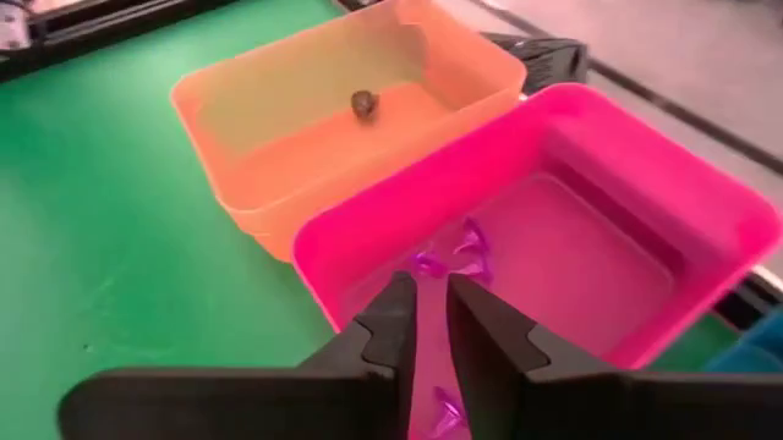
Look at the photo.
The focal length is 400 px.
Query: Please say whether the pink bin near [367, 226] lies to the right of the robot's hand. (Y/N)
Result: N
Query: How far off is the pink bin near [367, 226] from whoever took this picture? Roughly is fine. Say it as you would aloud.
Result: Twenty-one centimetres
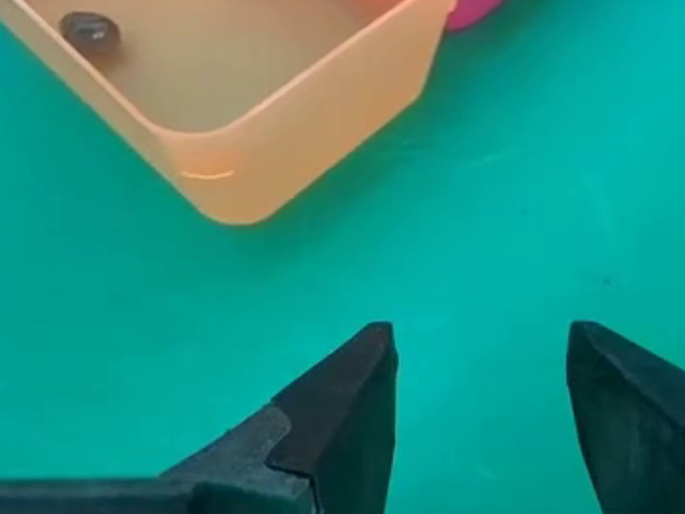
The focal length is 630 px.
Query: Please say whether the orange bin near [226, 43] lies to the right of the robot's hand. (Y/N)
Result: N
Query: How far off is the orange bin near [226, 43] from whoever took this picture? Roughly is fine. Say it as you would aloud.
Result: Twenty-eight centimetres
